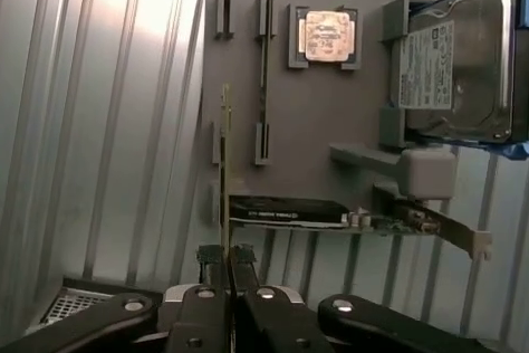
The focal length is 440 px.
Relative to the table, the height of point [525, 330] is 0 mm.
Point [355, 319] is 310 mm above the table.
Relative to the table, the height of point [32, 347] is 319 mm.
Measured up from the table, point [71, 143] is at 0 mm.
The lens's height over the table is 400 mm.
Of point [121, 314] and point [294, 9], point [121, 314] is higher.
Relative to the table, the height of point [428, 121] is 75 mm.
